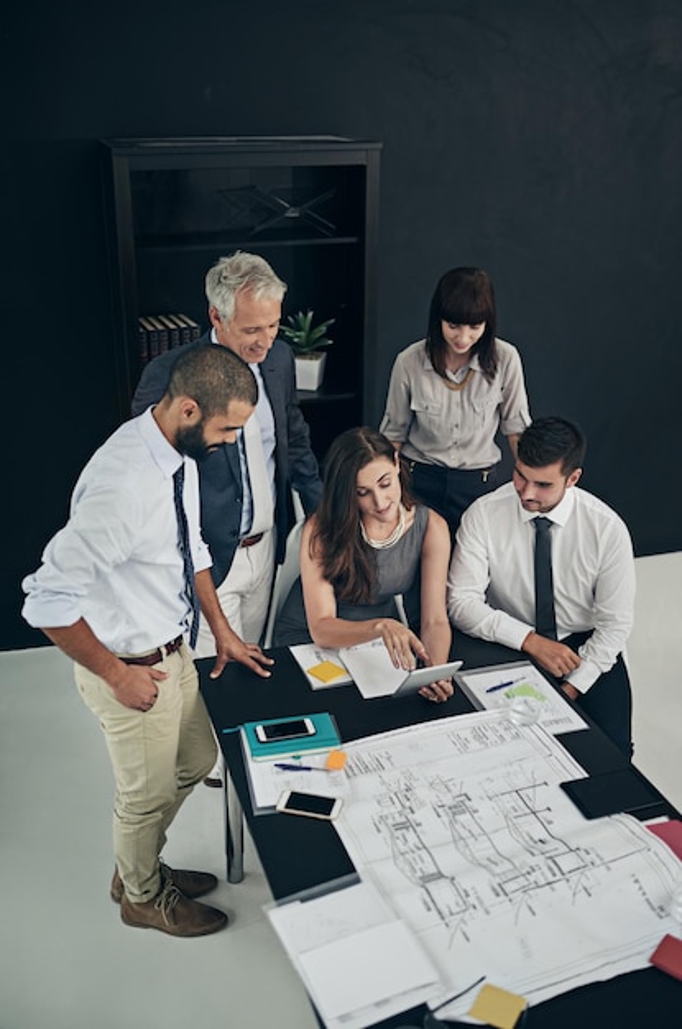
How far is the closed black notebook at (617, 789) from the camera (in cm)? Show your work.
Edges: (561, 785), (673, 810)
Real size across the view ≈ 25.0 cm
Apparent size = √((673 - 561)² + (810 - 785)²) = 115 px
Focal length ≈ 1060 px
Distance from the camera = focal length × real size / apparent size = 1060 × 25.0 / 115 = 230.4 cm
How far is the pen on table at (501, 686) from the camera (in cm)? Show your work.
Edges: (487, 690), (513, 683)
Real size across the view ≈ 6.9 cm
Apparent size = √((513 - 487)² + (690 - 683)²) = 27 px
Distance from the camera = focal length × real size / apparent size = 1060 × 6.9 / 27 = 270.9 cm
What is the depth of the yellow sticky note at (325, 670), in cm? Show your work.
Edges: (312, 666), (342, 681)
Real size across the view ≈ 8.9 cm
Apparent size = √((342 - 312)² + (681 - 666)²) = 34 px
Distance from the camera = focal length × real size / apparent size = 1060 × 8.9 / 34 = 277.5 cm
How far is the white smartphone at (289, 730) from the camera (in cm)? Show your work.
Edges: (255, 734), (314, 726)
Real size across the view ≈ 13.9 cm
Apparent size = √((314 - 255)² + (734 - 726)²) = 60 px
Distance from the camera = focal length × real size / apparent size = 1060 × 13.9 / 60 = 245.6 cm
